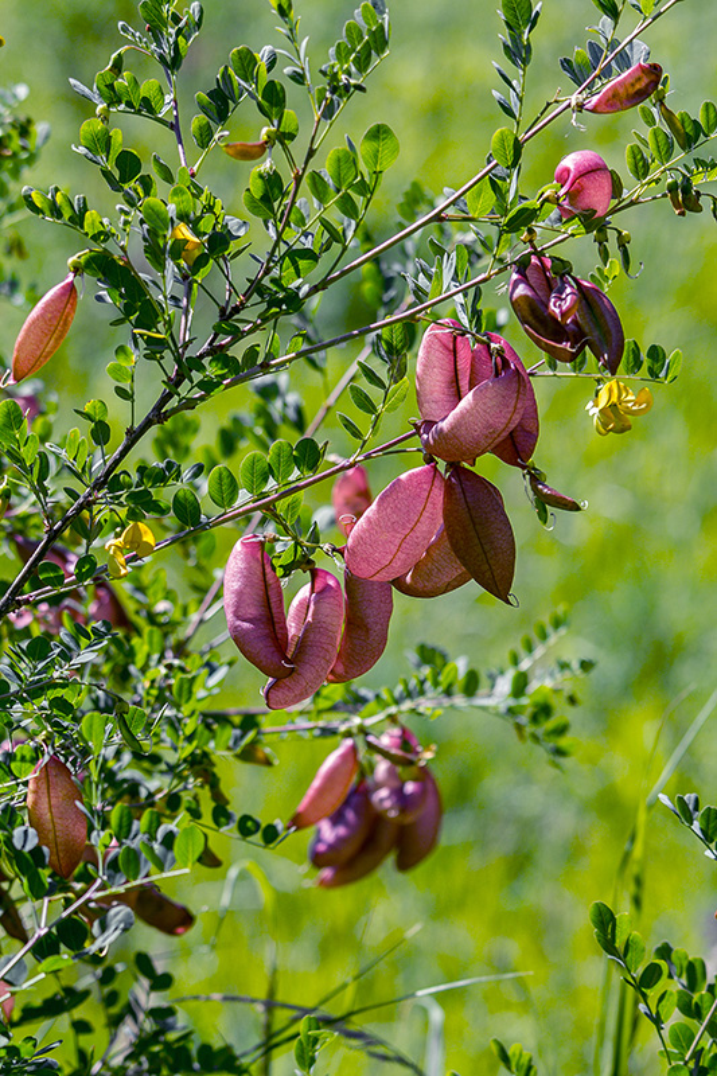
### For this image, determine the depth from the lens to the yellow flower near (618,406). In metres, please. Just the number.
0.612

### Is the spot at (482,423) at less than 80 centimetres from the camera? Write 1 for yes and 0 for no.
1

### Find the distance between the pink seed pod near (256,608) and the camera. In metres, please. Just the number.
0.626

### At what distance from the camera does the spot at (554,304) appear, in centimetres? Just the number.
60.1

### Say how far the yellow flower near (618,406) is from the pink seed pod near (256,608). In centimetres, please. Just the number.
14.8

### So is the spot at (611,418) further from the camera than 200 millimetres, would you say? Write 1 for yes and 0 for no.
1

